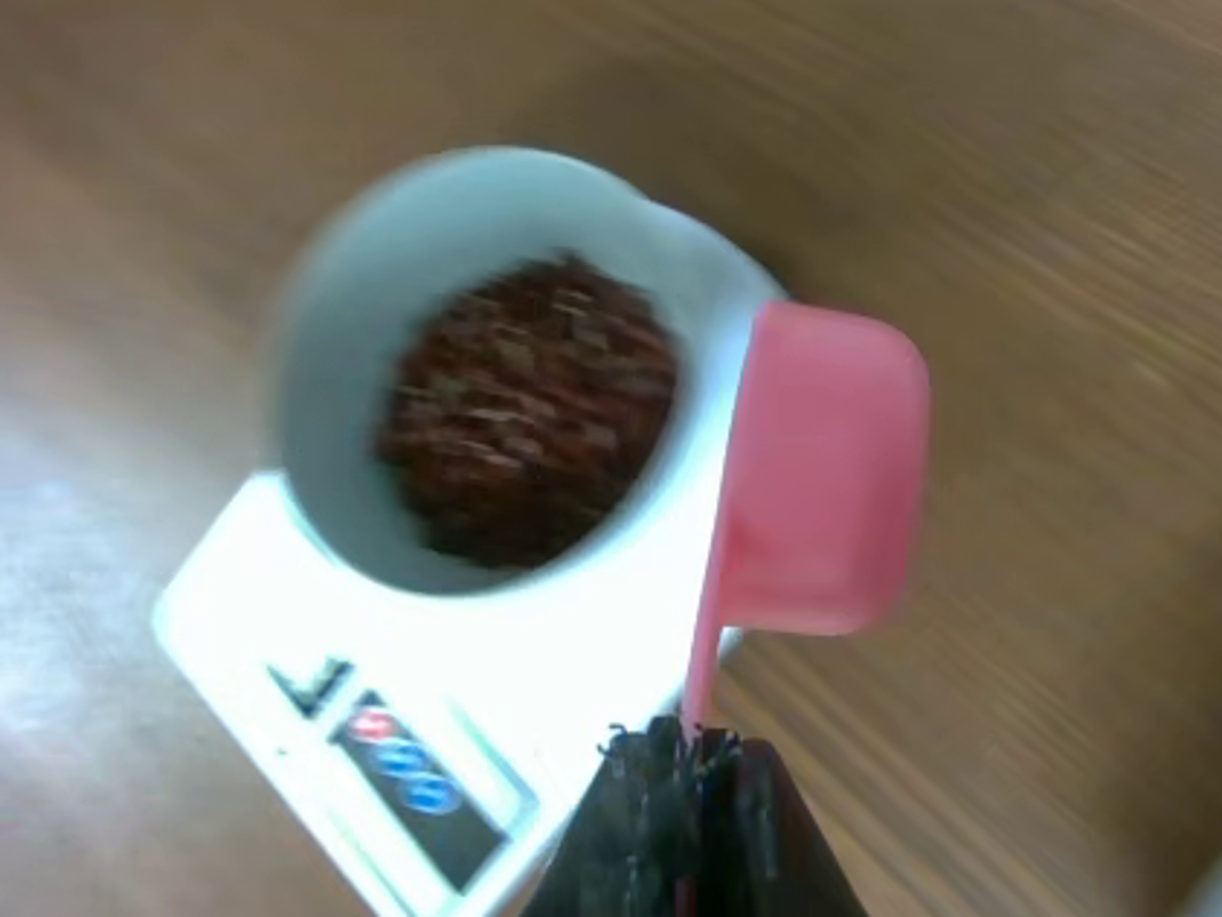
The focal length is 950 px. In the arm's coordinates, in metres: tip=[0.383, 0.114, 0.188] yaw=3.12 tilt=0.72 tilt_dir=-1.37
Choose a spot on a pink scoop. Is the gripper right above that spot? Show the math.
Pink scoop: pixel (825, 445)
Spot straight below the gripper: (836, 736)
Gap right in the picture ≈ 0.011 m
Gap up in the picture ≈ 0.038 m
Picture right, in the arm's axes = (cos(yaw), sin(yaw)) = (cos(3.12), sin(3.12)) = (-1.000, 0.022)
Picture up, in the arm's axes = (-sin(yaw), cos(yaw)) = (-0.022, -1.000)
Move = gap right * picture right + gap up * picture up = 0.011 * (-1.000, 0.022) + 0.038 * (-0.022, -1.000) = (-0.012, -0.038) m
Goal = tip + move = (0.383, 0.114) + (-0.012, -0.038) = (0.371, 0.076) m
Distance to move = sqrt((-0.012)^2 + (-0.038)^2) = 0.040 m
Lined up (within 0.02 m)? 0.040 >= 0.02, so no
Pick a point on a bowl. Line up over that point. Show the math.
Bowl: pixel (483, 210)
Spot straight below the gripper: (836, 736)
Gap right in the picture ≈ -0.092 m
Gap up in the picture ≈ 0.144 m
Picture right, in the arm's axes = (cos(yaw), sin(yaw)) = (cos(3.12), sin(3.12)) = (-1.000, 0.022)
Picture up, in the arm's axes = (-sin(yaw), cos(yaw)) = (-0.022, -1.000)
Move = gap right * picture right + gap up * picture up = -0.092 * (-1.000, 0.022) + 0.144 * (-0.022, -1.000) = (0.089, -0.146) m
Goal = tip + move = (0.383, 0.114) + (0.089, -0.146) = (0.472, -0.032) m
Distance to move = sqrt(0.089^2 + (-0.146)^2) = 0.171 m
Lined up to begin with (within 0.02 m)? 0.171 >= 0.02, so no
